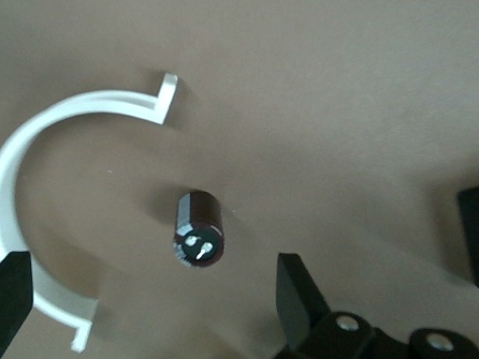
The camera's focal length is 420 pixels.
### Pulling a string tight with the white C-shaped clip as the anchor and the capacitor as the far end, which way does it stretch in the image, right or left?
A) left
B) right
B

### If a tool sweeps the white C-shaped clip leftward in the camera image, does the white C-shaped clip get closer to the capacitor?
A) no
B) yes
A

